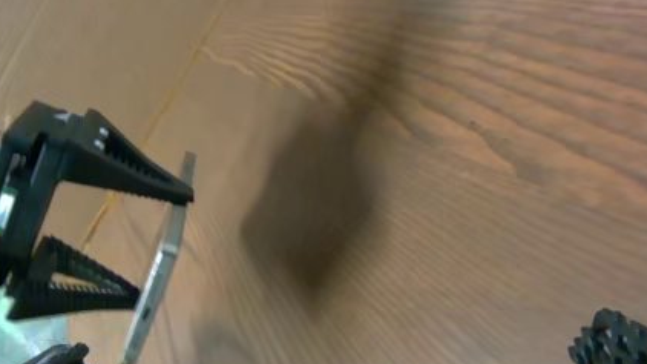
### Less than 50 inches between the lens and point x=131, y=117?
Yes

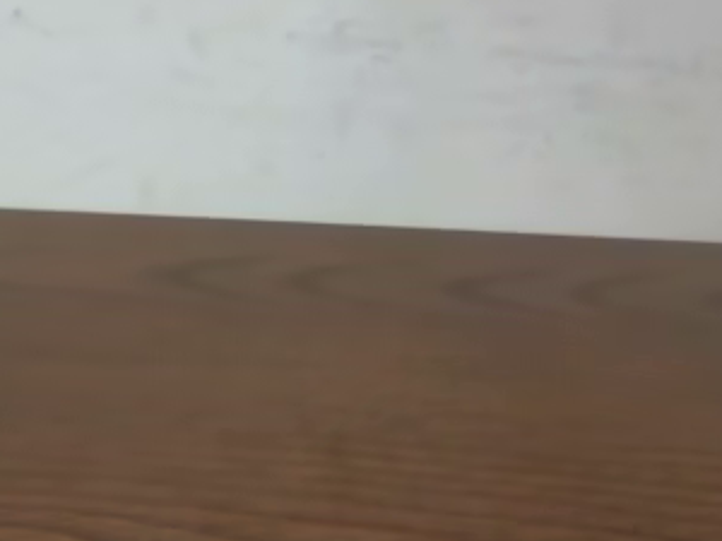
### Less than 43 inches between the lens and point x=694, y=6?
Yes

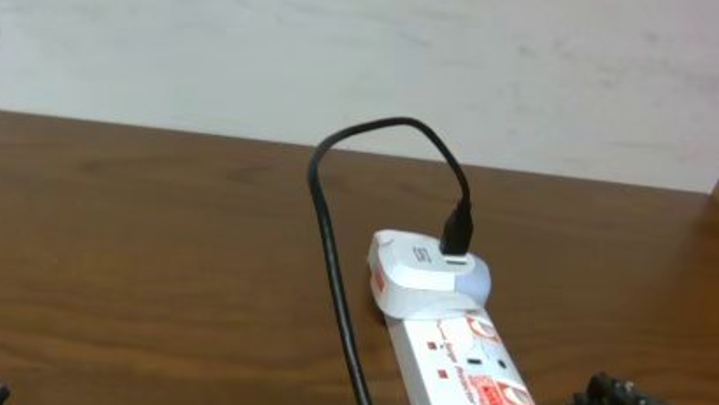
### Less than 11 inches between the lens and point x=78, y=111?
No

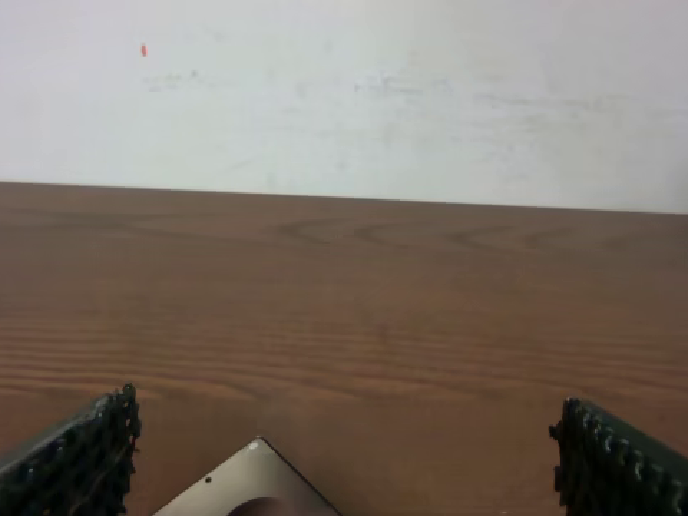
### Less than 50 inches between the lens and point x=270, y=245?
Yes

